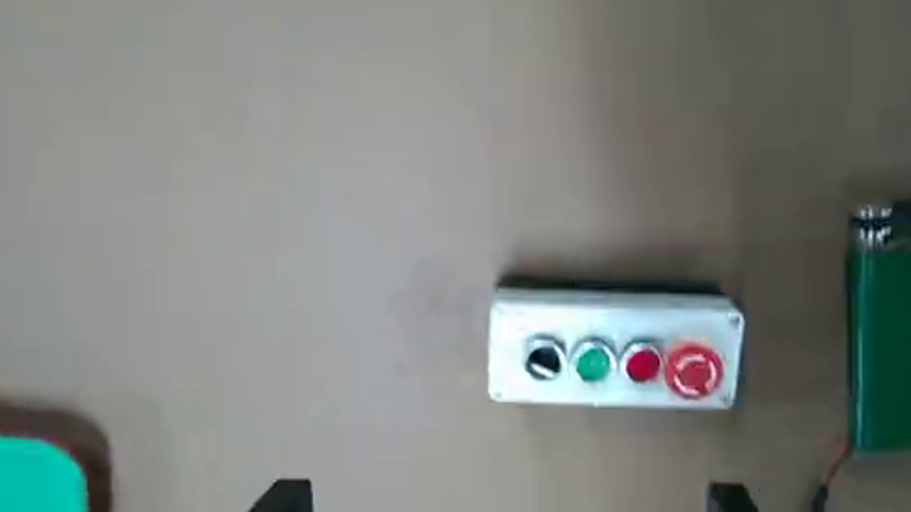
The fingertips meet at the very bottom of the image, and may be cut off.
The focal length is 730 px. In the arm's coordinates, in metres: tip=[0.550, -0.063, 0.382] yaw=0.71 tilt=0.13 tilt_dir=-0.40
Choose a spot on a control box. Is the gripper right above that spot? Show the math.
Control box: pixel (615, 352)
Spot straight below the gripper: (520, 208)
Offset right in the picture ≈ 0.063 m
Offset up in the picture ≈ -0.087 m
Picture right, in the arm's axes = (cos(yaw), sin(yaw)) = (cos(0.71), sin(0.71)) = (0.758, 0.652)
Picture up, in the arm's axes = (-sin(yaw), cos(yaw)) = (-0.652, 0.758)
Move = offset right × picture right + offset up × picture up = 0.063 × (0.758, 0.652) + (-0.087) × (-0.652, 0.758) = (0.104, -0.025) m
New position = tip + move = (0.550, -0.063) + (0.104, -0.025) = (0.654, -0.088) m
Distance to move = √(0.104² + (-0.025)²) = 0.107 m
Lined up (within 0.02 m)? 0.107 ≥ 0.02, so no
